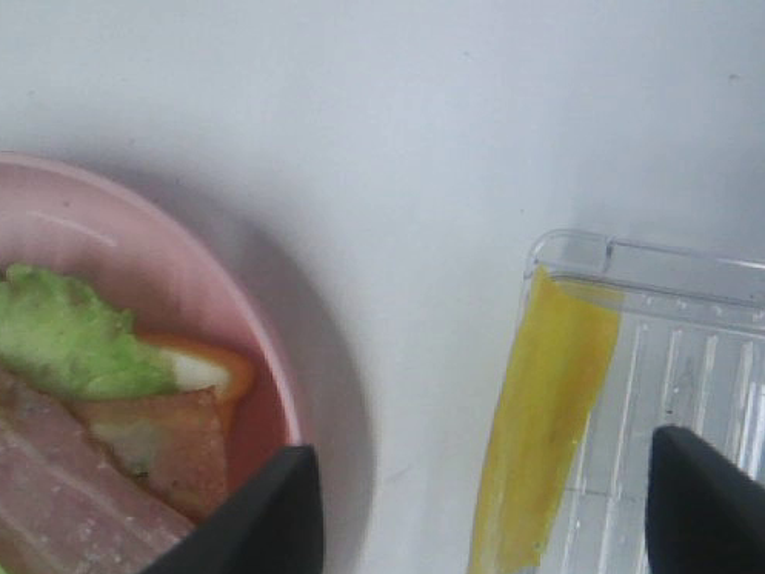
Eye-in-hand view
Operator: on the wrist cam picture how far up or down is the pink plate seen at (46, 213) from where the fingers aim
Robot: Up 0.6 cm
Operator: Need the left-right offset of the pink plate seen at (46, 213) wrt the fingertips.
a) right 13.5 cm
b) left 13.5 cm
Robot: b
Operator: Let me know the depth of the pink plate seen at (46, 213).
a) 39.2 cm
b) 16.4 cm
c) 25.3 cm
Robot: c
